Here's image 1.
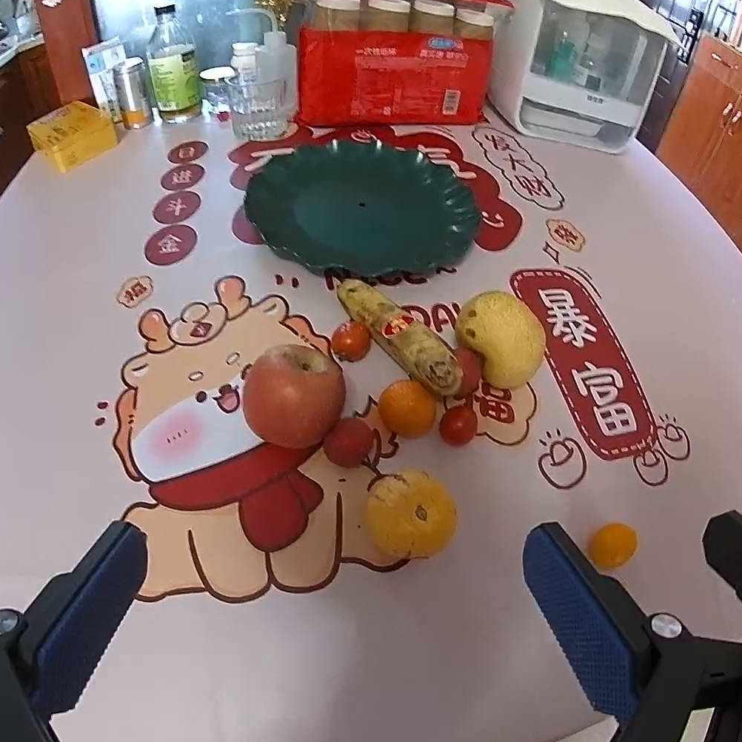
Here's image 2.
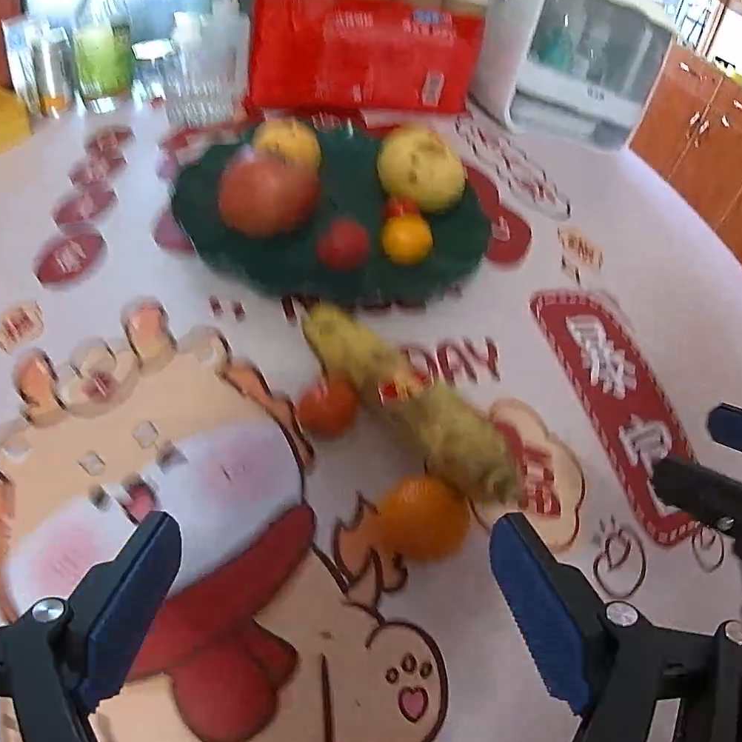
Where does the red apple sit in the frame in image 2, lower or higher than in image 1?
higher
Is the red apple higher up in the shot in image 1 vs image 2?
no
